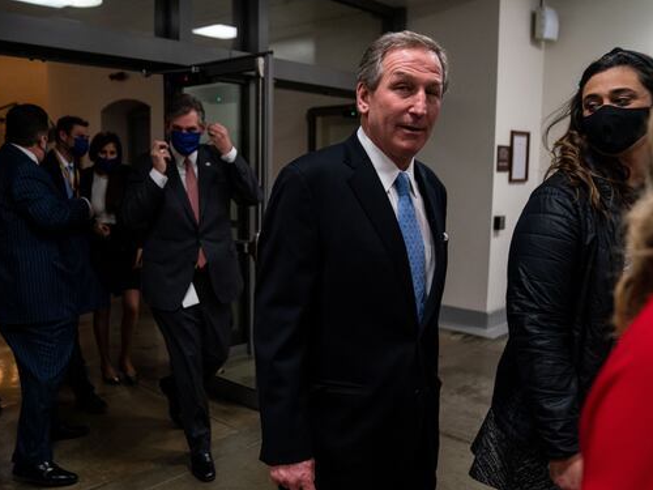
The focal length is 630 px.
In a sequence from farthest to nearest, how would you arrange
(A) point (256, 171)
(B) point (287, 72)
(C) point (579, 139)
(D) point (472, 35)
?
(D) point (472, 35) → (B) point (287, 72) → (A) point (256, 171) → (C) point (579, 139)

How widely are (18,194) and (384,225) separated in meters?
1.75

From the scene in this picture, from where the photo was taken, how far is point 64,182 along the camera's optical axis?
305 cm

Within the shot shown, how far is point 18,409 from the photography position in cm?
348

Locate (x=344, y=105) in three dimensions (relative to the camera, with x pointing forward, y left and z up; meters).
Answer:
(5.80, -0.16, 1.29)

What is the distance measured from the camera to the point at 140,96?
7.09m

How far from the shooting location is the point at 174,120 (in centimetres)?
273

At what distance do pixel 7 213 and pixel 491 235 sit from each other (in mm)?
3547

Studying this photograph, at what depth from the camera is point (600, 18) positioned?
499 cm

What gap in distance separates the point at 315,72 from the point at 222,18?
725 millimetres

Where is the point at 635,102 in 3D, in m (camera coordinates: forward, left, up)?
(1.45, -0.71, 0.33)

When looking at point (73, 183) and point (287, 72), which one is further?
point (287, 72)

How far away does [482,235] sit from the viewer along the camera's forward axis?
500cm

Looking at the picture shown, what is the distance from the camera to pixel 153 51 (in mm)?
3325

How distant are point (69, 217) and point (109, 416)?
1303 mm

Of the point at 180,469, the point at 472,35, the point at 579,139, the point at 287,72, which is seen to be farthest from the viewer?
the point at 472,35

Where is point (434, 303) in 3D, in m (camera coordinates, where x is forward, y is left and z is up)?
(1.56, -0.27, -0.15)

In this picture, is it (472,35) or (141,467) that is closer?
(141,467)

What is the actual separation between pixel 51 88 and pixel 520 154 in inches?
239

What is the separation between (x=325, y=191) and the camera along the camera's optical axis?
1454 millimetres

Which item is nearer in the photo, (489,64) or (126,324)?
(126,324)

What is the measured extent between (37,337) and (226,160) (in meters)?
1.12

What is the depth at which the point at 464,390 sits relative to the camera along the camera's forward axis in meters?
3.86
